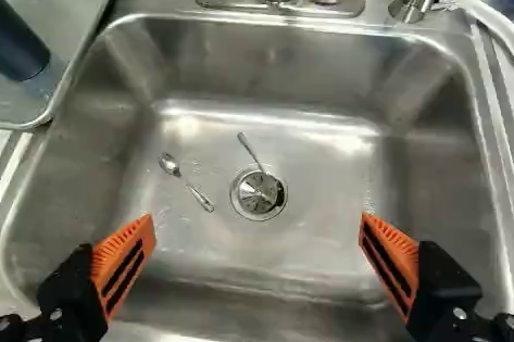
Give me the width of the round drain, please. (in cm) Use a full sentence.
=> The round drain has a width of 11 centimeters.
Say the depth of the round drain. (in cm) Use a full sentence.
=> The estimated depth of the round drain from the camera is 51 centimeters.
